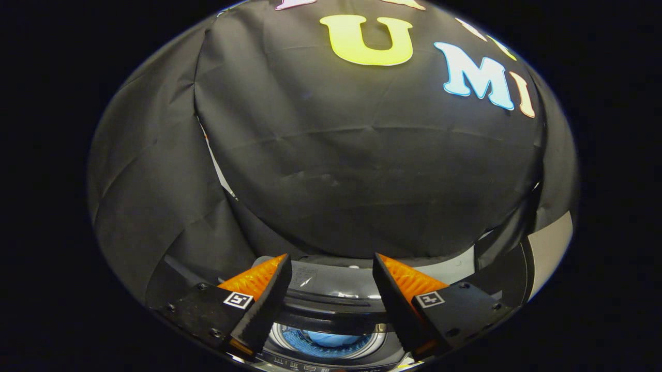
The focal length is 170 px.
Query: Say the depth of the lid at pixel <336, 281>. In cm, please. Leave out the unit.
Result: 31.0
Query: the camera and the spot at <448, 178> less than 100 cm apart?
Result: yep
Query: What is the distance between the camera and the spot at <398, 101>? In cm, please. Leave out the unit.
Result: 45.5
